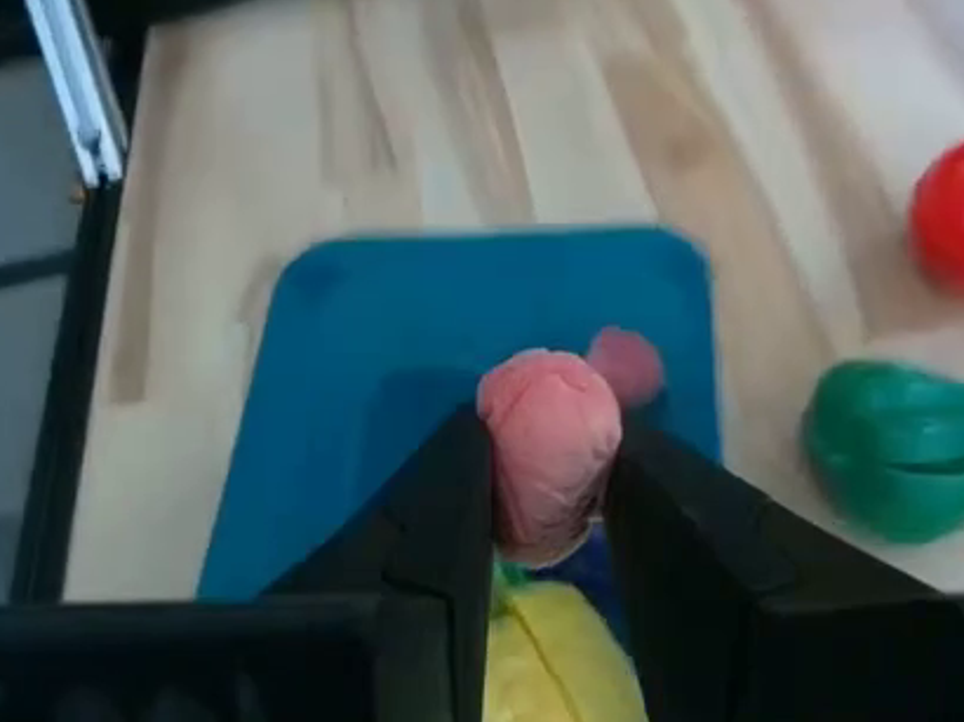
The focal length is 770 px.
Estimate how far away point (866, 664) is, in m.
0.04
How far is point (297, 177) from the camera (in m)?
0.34
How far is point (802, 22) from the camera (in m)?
0.34
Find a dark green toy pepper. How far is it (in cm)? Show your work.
Position in the image: (908, 433)
Endpoints: (870, 361), (958, 525)
Size in the image = √((958 − 870)² + (525 − 361)²) = 186 px
True size ≈ 4.7 cm
Depth = focal length × true size / size in the image = 770 × 4.7 / 186 = 19.5 cm
